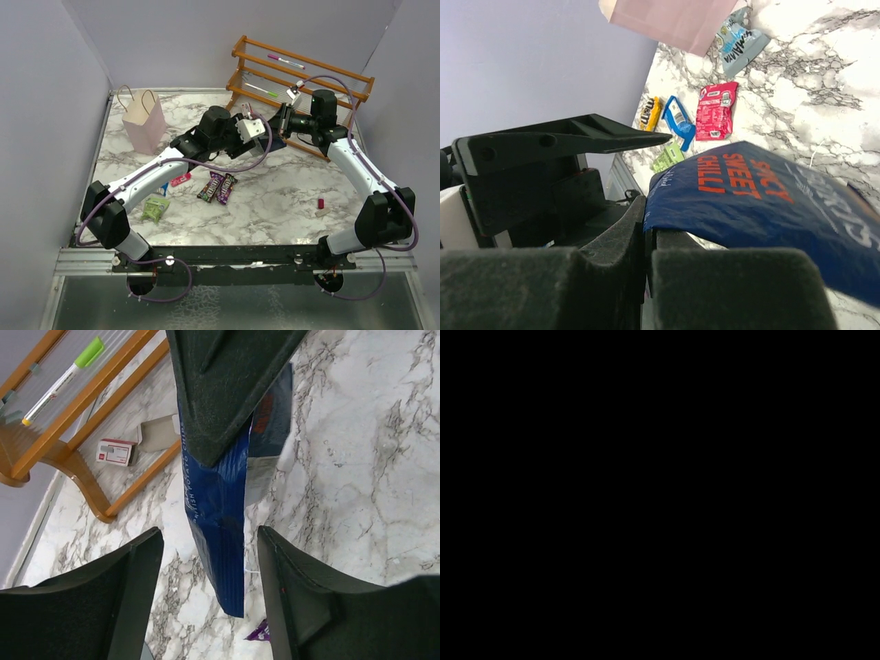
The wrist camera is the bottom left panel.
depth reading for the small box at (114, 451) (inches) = 17.7
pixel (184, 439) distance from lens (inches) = 4.5
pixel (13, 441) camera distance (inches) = 13.6
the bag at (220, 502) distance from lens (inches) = 4.8
